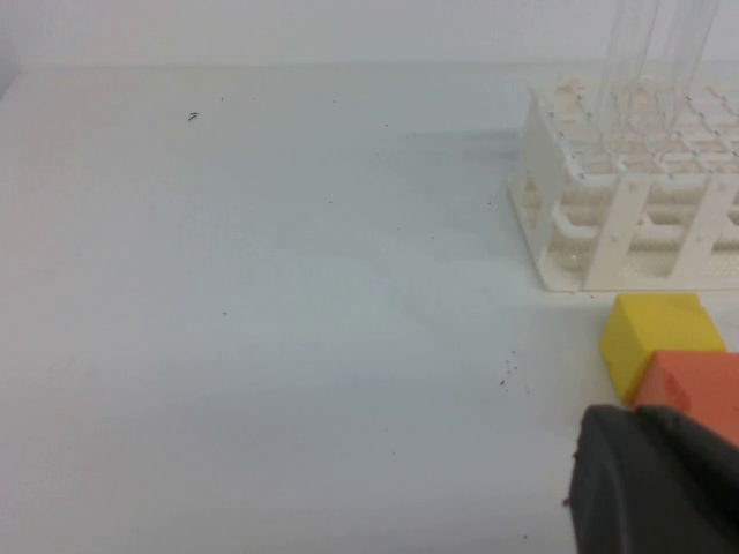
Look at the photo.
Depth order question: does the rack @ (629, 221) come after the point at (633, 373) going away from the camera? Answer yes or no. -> yes
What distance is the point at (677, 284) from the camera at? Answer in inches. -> 13.7 in
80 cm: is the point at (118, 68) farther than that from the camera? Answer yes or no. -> no
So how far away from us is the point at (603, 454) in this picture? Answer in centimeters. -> 10.0 cm
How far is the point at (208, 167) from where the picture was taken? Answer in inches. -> 17.5 in
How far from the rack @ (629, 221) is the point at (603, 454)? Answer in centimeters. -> 24.8 cm
